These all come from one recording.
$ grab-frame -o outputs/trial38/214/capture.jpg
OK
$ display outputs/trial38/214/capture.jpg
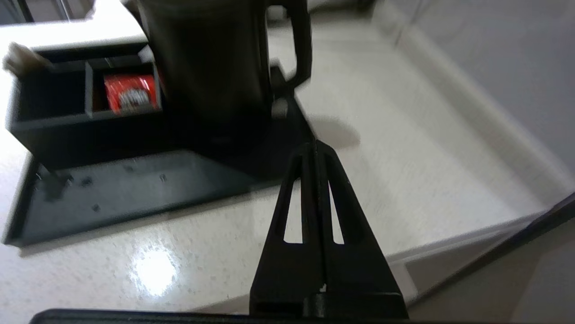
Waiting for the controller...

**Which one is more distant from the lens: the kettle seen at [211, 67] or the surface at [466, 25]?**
The surface at [466, 25].

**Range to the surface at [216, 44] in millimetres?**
About 265 mm.

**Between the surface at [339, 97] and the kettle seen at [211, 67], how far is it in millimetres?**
About 253 mm.

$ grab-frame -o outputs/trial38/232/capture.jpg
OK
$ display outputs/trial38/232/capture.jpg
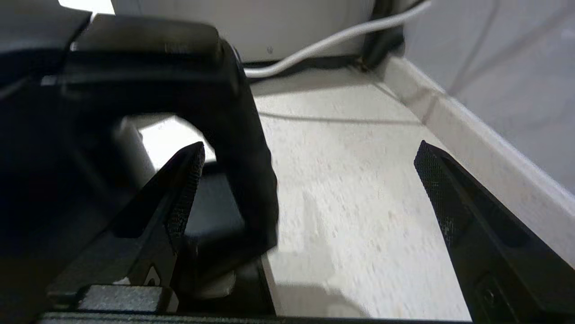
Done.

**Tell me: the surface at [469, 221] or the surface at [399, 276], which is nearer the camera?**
The surface at [469, 221].

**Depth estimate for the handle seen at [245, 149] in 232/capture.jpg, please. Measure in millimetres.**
About 99 mm.

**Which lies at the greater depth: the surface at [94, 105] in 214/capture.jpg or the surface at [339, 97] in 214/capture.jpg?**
The surface at [339, 97] in 214/capture.jpg.

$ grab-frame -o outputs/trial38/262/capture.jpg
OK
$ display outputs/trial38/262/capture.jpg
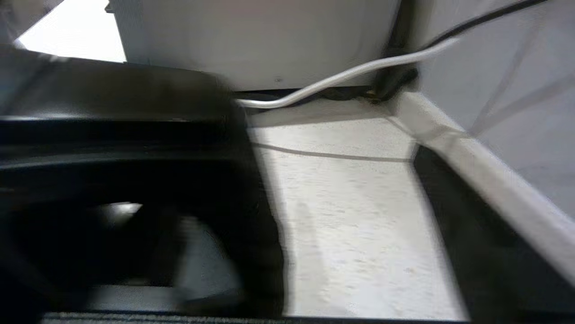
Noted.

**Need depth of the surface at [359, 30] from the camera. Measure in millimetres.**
About 380 mm.

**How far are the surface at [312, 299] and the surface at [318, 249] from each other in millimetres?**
About 45 mm.

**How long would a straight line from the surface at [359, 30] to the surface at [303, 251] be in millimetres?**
About 291 mm.

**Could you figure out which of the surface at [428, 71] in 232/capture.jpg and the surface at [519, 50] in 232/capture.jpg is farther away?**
The surface at [428, 71] in 232/capture.jpg.

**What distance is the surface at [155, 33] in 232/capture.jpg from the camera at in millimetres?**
About 79 mm.

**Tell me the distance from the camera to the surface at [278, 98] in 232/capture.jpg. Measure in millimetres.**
About 401 mm.

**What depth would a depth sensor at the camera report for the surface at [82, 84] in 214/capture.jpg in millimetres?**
About 386 mm.

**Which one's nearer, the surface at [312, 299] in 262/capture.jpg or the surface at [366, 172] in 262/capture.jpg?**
The surface at [312, 299] in 262/capture.jpg.

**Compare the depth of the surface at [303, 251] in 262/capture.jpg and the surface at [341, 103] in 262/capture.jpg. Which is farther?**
The surface at [341, 103] in 262/capture.jpg.

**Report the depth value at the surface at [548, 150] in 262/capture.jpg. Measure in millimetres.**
About 261 mm.

